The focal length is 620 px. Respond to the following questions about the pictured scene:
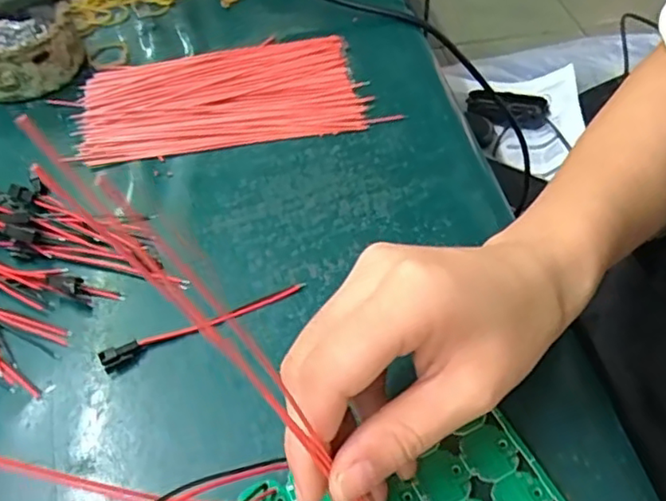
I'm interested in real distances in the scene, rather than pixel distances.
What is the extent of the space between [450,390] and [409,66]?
0.279 meters

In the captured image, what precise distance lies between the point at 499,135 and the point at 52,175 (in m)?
0.675

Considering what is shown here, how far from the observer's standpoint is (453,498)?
237 millimetres

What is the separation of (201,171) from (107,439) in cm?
17.4

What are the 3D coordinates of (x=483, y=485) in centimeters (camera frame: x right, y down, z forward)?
(5.8, 9.1, 23.9)

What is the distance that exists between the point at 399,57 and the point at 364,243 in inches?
6.52

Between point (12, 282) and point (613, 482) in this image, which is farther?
point (12, 282)

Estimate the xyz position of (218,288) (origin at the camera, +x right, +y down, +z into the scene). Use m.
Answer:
(-0.059, 0.020, 0.319)

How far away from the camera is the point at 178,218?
1.157 feet

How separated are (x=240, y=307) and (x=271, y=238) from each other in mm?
48

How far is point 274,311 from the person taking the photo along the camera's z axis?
0.308 meters

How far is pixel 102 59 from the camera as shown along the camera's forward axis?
466 mm

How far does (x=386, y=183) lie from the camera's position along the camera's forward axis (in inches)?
14.09

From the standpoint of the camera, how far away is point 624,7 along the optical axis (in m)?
2.110

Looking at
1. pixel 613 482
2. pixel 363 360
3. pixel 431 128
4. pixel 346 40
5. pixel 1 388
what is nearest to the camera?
pixel 363 360

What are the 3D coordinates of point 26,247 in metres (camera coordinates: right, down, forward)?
(-0.167, -0.002, 0.336)

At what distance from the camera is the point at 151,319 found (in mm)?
308

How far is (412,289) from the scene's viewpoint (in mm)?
193

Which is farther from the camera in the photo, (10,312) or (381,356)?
(10,312)

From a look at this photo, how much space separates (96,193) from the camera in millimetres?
369

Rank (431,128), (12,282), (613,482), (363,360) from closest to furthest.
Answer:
(363,360)
(613,482)
(12,282)
(431,128)

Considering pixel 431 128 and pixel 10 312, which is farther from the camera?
pixel 431 128

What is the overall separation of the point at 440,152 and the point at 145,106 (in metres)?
0.198
